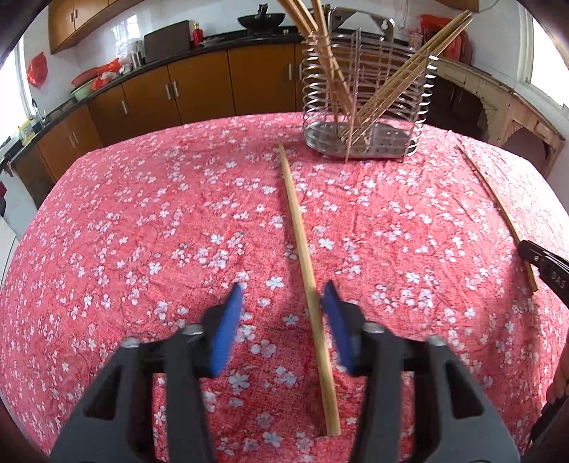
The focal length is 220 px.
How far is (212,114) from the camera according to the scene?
1.215m

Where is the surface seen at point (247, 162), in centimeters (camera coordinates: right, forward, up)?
(-3.9, 22.3, 7.3)

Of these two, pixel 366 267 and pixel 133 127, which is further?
pixel 133 127

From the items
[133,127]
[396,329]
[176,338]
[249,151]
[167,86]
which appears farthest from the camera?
[133,127]

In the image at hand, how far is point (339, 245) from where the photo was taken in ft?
0.496

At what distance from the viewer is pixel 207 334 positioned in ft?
0.239

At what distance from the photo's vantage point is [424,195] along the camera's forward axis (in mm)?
185

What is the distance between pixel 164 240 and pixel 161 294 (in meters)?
0.048

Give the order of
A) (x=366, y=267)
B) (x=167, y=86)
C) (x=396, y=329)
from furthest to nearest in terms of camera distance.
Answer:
1. (x=167, y=86)
2. (x=366, y=267)
3. (x=396, y=329)

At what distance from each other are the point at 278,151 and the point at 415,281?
0.190 metres

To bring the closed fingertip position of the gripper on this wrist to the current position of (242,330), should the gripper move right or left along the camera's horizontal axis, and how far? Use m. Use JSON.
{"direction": "left", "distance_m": 0.024}

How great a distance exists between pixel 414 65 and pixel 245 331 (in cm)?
28.1

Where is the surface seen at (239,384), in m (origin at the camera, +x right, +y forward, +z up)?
(-0.024, 0.095, -0.082)

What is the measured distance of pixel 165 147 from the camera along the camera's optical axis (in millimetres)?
267

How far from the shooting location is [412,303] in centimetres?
11.9

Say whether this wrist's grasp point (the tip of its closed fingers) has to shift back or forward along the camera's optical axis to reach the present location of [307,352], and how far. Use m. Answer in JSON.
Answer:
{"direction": "back", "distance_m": 0.024}

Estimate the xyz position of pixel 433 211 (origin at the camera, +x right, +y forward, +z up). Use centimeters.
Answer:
(14.0, 17.0, 1.9)

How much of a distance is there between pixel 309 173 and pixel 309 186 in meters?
0.020

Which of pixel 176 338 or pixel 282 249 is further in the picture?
pixel 282 249

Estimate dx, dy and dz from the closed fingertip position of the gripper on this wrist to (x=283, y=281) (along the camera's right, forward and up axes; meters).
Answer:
(0.000, 0.005, 0.003)

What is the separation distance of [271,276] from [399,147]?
207mm

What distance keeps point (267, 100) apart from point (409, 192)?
4.148ft

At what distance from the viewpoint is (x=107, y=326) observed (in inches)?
4.32

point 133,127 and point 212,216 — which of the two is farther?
point 133,127

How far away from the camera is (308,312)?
120mm

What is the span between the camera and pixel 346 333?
7.4 centimetres

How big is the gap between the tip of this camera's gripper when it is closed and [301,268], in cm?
1.8
